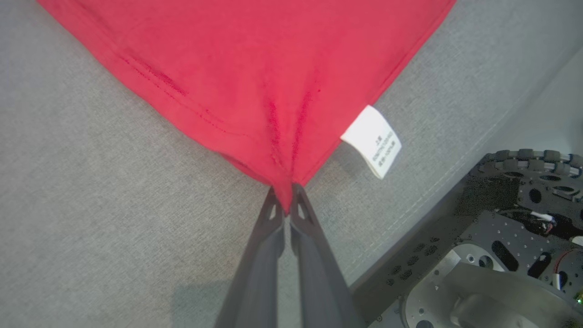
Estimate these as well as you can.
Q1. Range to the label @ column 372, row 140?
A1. Around 4.9 inches

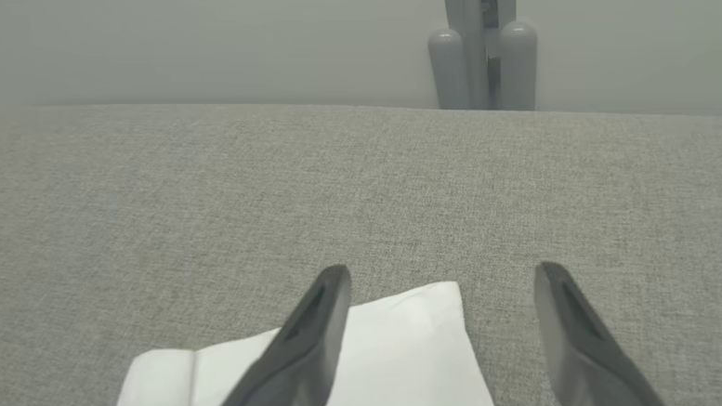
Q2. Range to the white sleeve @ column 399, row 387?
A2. Around 5.6 inches

